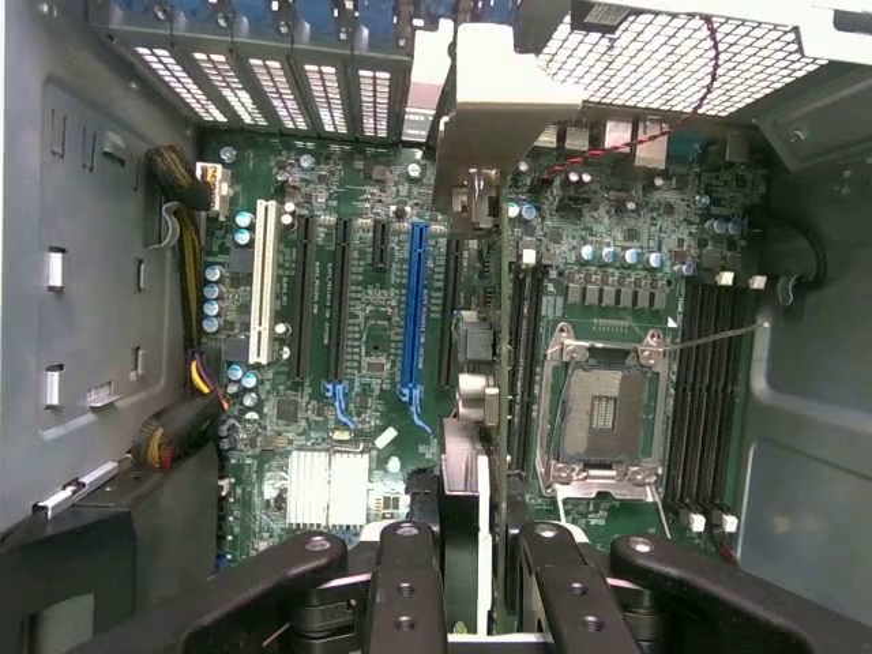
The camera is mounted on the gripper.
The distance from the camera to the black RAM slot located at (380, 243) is 292mm.
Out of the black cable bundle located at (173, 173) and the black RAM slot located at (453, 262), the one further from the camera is the black RAM slot.
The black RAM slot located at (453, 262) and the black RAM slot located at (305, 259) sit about 80mm from each other.
